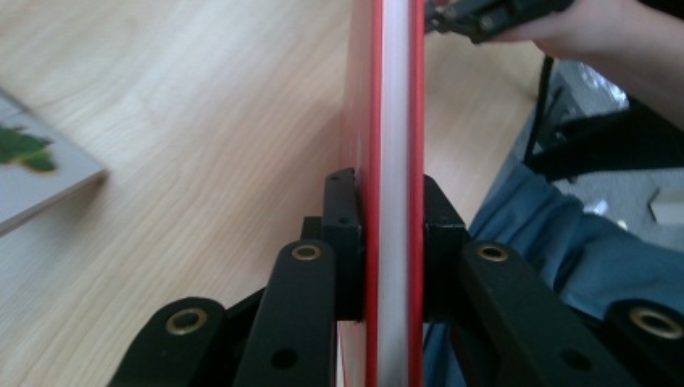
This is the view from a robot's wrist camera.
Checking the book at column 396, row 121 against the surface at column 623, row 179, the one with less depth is the book at column 396, row 121.
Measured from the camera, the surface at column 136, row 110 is 254 millimeters away.
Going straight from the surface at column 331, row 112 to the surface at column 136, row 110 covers 156 millimeters.
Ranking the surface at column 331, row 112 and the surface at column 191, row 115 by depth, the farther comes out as the surface at column 331, row 112.
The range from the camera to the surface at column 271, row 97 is 297 millimeters.
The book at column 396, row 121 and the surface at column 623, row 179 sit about 1963 millimeters from each other.
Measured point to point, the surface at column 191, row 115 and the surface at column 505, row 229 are 351 millimeters apart.
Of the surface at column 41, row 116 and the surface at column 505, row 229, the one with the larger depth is the surface at column 505, row 229.
